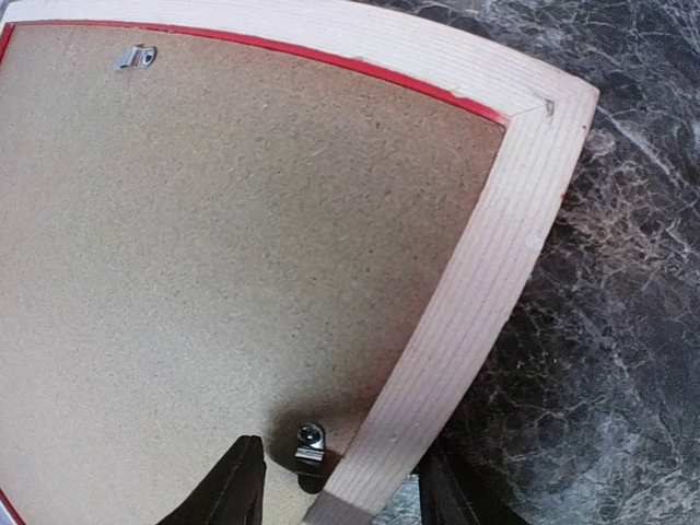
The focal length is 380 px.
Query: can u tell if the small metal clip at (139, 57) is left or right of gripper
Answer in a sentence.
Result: The answer is left.
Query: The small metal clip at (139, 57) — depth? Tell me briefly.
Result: Looks like 10.7 cm.
